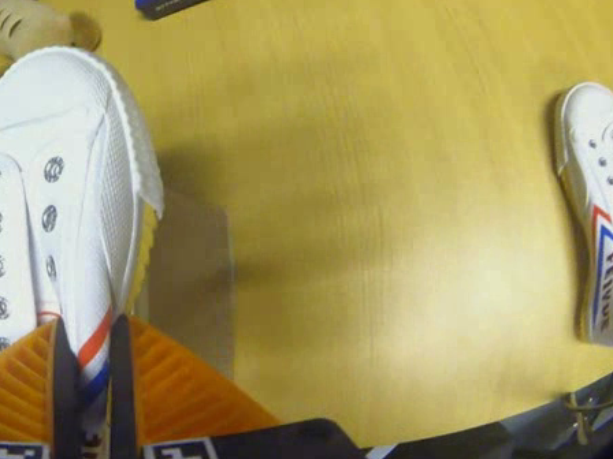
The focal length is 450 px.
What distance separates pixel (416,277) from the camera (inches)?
14.8 in

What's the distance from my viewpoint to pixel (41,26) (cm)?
41.4 cm

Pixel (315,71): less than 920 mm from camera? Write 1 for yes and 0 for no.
1

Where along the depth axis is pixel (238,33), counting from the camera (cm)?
42.6 cm

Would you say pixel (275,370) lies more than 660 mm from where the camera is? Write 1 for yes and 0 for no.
0

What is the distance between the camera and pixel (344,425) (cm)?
37.0 cm

